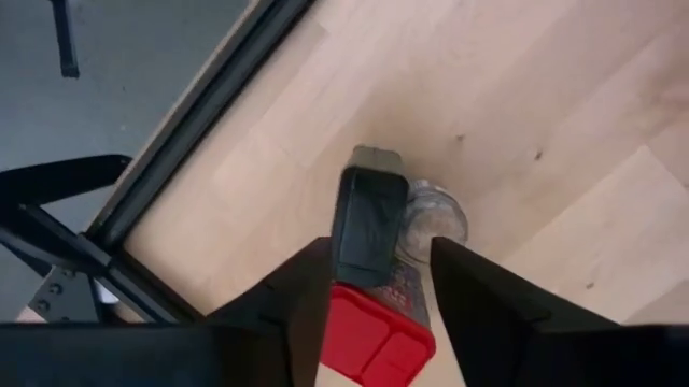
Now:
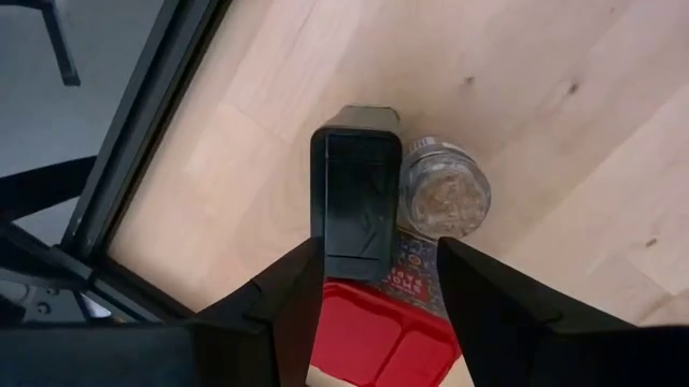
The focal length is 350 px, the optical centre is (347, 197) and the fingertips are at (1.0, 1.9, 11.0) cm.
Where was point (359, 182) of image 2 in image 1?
[373, 211]
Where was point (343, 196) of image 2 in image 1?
[359, 220]
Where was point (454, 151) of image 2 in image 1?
[444, 193]
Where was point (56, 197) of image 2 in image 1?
[81, 187]
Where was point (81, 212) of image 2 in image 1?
[113, 204]
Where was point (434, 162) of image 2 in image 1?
[427, 201]
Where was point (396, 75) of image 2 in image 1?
[403, 126]
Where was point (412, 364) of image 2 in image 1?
[394, 361]
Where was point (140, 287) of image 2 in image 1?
[150, 280]
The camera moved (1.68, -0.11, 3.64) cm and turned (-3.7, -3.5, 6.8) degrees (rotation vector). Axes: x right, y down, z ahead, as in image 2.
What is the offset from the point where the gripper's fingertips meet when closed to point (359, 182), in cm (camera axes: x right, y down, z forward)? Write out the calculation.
In image 1: (373, 211)
Lens distortion: small
Corrected for the turn = (373, 211) rotated by (3.7, 3.5, -6.8) degrees = (395, 184)
Shift in x = 395 - 359 = 36 px
Pixels from centre = 395 - 347 = 48 px
Depth = (focal length * move right - pixels from centre * move ahead) / shift = (350 * 1.68 - 48 * 3.64) / 36 = (588 - 174.72) / 36 = 413.28 / 36 = 11.5 cm
Right of the camera = (x - centre x) * depth / focal length = (359 - 347) * 11.5 / 350 = 0.4 cm
Down from the camera = (y - centre y) * depth / focal length = (182 - 197) * 11.5 / 350 = -0.5 cm
From the fingertips = (right, down, depth) - fingertips = (0.4, -0.5, 11.5) - (1.0, 1.9, 11.0) = (-0.6, -2.4, 0.5) cm
If I closed now, would that point be between the fingertips? no
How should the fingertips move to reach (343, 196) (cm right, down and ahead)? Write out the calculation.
In image 1: (359, 220)
Lens distortion: small
Corrected for the turn = (359, 220) rotated by (3.7, 3.5, -6.8) degrees = (382, 195)
Shift in x = 382 - 343 = 39 px
Pixels from centre = 382 - 347 = 35 px
Depth = (focal length * move right - pixels from centre * move ahead) / shift = (350 * 1.68 - 35 * 3.64) / 39 = (588 - 127.4) / 39 = 460.6 / 39 = 11.8 cm
Right of the camera = (x - centre x) * depth / focal length = (343 - 347) * 11.8 / 350 = -0.1 cm
Down from the camera = (y - centre y) * depth / focal length = (196 - 197) * 11.8 / 350 = 0.0 cm
From the fingertips = (right, down, depth) - fingertips = (-0.1, 0.0, 11.8) - (1.0, 1.9, 11.0) = (-1.1, -1.9, 0.8) cm
If I closed now, would that point be between the fingertips? maybe
